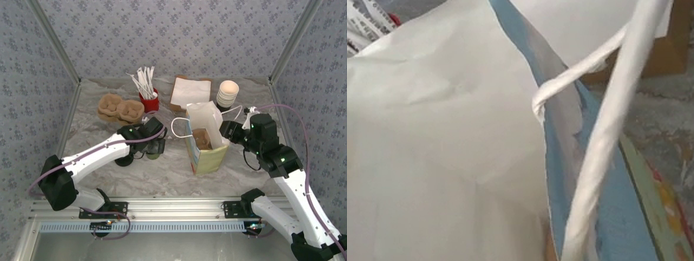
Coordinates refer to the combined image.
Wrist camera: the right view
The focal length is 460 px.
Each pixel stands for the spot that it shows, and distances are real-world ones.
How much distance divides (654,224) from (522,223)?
4.68 inches

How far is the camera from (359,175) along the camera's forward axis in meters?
0.233

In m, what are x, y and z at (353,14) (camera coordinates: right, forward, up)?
(-0.184, 0.516, 0.127)

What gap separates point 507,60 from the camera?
218mm

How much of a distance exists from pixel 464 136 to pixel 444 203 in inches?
1.76

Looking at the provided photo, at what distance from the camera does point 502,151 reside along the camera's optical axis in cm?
28.7

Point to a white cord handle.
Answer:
[617, 110]

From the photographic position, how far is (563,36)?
18.14 inches

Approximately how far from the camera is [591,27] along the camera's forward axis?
443 mm

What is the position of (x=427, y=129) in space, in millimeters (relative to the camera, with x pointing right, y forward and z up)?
(-51, 255, 0)

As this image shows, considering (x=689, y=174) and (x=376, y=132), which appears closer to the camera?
(x=376, y=132)

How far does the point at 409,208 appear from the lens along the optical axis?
25.6cm

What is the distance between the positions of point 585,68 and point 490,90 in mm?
117

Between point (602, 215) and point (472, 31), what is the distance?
95mm

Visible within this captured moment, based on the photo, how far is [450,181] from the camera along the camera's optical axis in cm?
28.7

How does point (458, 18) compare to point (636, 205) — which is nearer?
point (458, 18)

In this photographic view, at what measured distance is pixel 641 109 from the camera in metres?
0.428
